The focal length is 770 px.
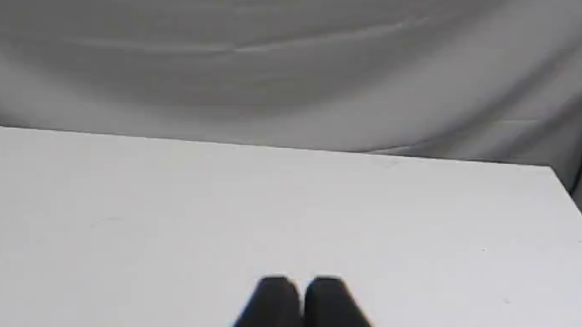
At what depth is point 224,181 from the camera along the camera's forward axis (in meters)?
0.635

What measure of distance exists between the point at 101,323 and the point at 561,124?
1053 mm

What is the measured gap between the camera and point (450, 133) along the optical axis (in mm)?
1308

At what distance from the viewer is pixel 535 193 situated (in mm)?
650

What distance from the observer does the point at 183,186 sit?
621mm

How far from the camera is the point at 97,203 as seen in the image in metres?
0.590

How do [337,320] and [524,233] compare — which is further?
[524,233]

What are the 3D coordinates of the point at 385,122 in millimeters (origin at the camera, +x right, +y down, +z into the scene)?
(158, -70, 1282)

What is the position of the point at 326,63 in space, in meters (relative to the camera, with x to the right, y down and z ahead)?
(0.056, -0.159, 1.218)

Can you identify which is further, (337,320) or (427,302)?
(427,302)

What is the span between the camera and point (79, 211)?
576 millimetres

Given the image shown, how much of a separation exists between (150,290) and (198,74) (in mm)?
752

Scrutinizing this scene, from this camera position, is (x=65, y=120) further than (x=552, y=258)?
Yes

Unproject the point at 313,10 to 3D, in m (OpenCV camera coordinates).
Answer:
(0.034, -0.234, 1.168)

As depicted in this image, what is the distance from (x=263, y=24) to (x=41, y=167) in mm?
603

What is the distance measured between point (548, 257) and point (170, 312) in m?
0.275

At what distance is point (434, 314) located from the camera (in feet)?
1.606

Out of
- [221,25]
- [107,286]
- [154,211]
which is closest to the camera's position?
[107,286]

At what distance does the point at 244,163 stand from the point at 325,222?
115 mm

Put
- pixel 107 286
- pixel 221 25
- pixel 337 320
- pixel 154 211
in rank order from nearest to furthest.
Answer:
pixel 337 320 < pixel 107 286 < pixel 154 211 < pixel 221 25

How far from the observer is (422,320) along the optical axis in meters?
0.483

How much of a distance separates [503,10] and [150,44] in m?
0.559

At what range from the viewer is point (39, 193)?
598 mm
